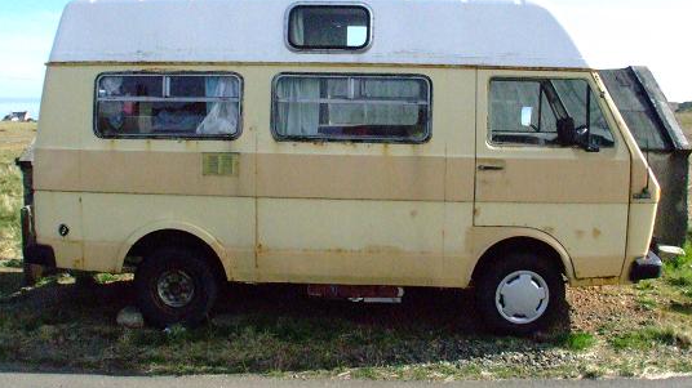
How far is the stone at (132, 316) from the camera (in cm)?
624.6
